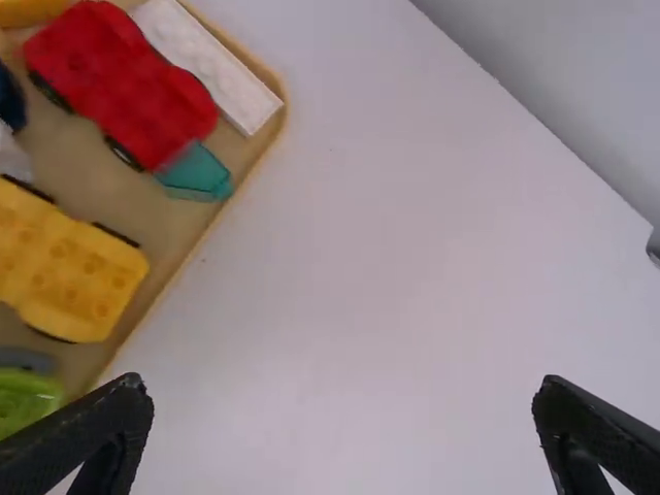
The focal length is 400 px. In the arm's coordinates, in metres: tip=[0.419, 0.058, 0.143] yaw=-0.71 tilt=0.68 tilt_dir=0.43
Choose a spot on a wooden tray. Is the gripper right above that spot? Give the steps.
Wooden tray: at (96, 175)
Where the gripper would land: (254, 344)
Error right in the picture ≈ -0.096 m
Error up in the picture ≈ 0.101 m
Picture right, in the arm's axes = (cos(yaw), sin(yaw)) = (cos(-0.71), sin(-0.71)) = (0.758, -0.652)
Picture up, in the arm's axes = (-sin(yaw), cos(yaw)) = (0.652, 0.758)
Move = error right × picture right + error up × picture up = -0.096 × (0.758, -0.652) + 0.101 × (0.652, 0.758) = (-0.007, 0.139) m
New position = tip + move = (0.419, 0.058) + (-0.007, 0.139) = (0.412, 0.197) m
Length of the move = √((-0.007)² + 0.139²) = 0.139 m
Lined up (within 0.02 m)? 0.139 ≥ 0.02, so no
